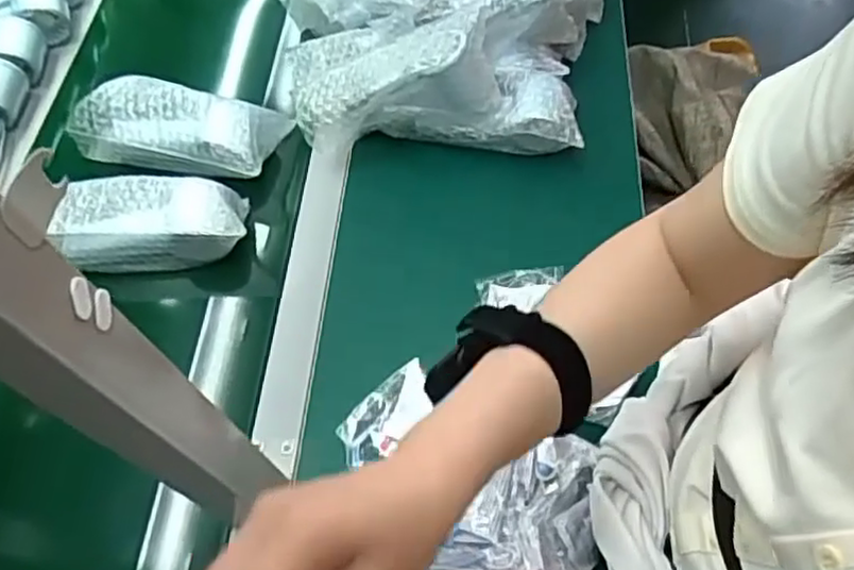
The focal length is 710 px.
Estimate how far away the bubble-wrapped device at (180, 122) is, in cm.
72.4
